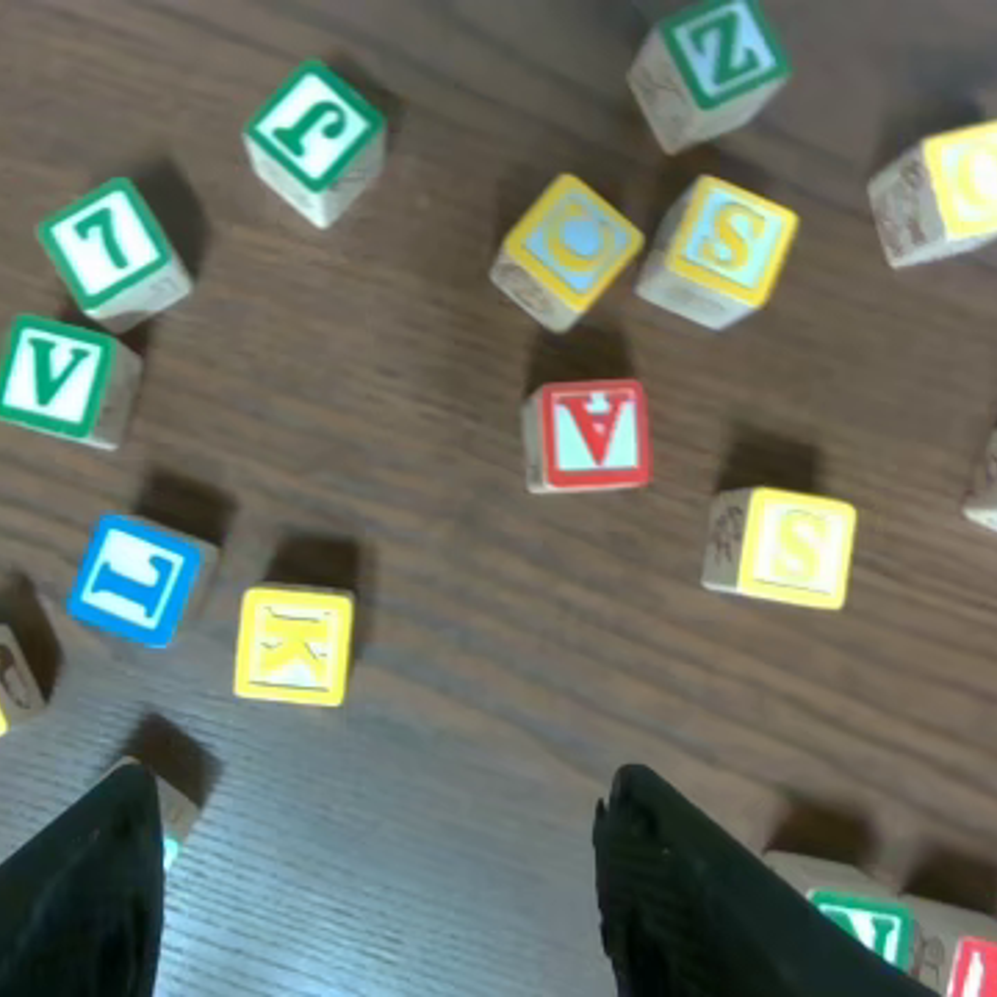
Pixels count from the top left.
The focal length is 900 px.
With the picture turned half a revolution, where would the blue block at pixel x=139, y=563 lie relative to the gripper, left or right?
right
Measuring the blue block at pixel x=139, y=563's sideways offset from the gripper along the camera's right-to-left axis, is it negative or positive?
positive
